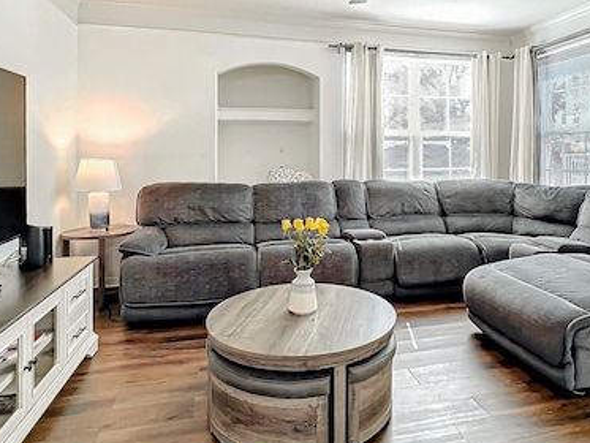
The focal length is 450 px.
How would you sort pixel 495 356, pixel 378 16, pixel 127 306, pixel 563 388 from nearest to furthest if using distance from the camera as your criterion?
pixel 563 388 < pixel 495 356 < pixel 127 306 < pixel 378 16

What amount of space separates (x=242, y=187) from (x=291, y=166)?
982mm

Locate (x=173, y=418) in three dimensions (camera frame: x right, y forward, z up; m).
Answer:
(-0.57, 2.42, -0.93)

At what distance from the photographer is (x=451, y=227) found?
4.66m

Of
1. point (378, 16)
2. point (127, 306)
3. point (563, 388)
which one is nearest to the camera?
point (563, 388)

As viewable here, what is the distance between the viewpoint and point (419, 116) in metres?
5.19

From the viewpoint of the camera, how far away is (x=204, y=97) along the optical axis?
4630 millimetres

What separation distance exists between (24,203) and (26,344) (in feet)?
3.43

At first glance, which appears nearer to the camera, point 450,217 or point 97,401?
point 97,401

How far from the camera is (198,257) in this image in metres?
3.67

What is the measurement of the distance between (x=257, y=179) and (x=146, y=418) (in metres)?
3.15

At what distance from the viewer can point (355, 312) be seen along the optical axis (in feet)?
7.99

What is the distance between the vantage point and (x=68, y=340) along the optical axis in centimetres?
277

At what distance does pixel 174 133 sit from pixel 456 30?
135 inches

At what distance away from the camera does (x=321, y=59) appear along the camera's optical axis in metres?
4.80

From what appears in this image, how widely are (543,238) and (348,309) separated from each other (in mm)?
2541

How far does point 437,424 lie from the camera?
2219 mm

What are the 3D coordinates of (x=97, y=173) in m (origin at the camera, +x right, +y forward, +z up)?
(-1.65, 4.00, 0.44)

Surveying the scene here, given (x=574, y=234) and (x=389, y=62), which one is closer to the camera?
(x=574, y=234)

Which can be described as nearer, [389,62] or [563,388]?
[563,388]

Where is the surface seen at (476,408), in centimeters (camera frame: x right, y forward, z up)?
(93, 232, -93)

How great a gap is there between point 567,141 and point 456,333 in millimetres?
2708

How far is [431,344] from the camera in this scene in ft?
10.2
